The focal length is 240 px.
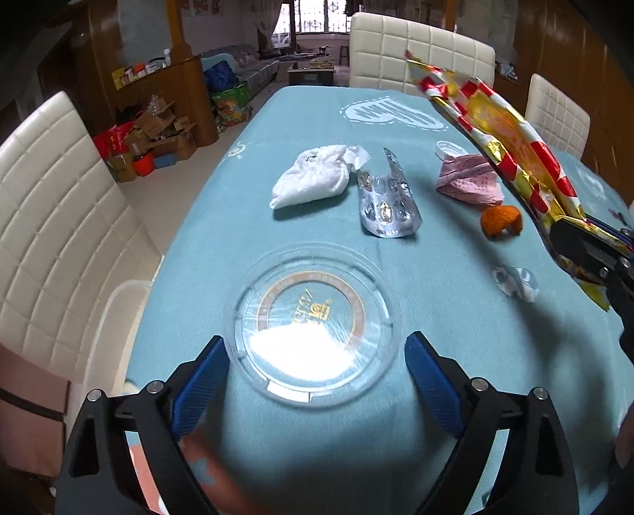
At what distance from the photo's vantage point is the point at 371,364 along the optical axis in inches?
4.37

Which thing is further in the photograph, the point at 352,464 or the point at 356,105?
the point at 356,105

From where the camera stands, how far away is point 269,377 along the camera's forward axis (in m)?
0.11

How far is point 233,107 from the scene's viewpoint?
6.132 ft

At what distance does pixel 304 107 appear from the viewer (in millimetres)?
310

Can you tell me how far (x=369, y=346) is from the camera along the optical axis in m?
0.12

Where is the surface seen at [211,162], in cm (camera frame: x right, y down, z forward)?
(-81.1, -82.3, 161.6)

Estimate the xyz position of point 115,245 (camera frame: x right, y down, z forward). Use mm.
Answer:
(-415, -49, 372)

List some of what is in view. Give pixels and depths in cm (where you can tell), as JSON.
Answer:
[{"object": "orange peel", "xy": [501, 222], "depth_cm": 14.3}, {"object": "white tissue", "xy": [313, 174], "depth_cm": 16.1}, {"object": "wrapper", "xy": [507, 131]}, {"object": "clear round plastic lid", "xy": [313, 321]}, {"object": "teal tablecloth", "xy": [309, 115], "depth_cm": 28.7}, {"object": "silver blister pack", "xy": [386, 202], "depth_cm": 16.4}]

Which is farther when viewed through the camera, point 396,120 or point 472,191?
point 396,120

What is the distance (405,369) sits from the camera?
10.8 cm

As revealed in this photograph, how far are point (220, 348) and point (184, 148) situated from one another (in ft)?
6.90

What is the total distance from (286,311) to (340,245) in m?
0.05

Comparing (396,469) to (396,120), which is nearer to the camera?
(396,469)

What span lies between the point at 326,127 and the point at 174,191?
1.60 meters

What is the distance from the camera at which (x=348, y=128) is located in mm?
258

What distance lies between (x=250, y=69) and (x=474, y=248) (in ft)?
12.92

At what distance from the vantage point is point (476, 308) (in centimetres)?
12.5
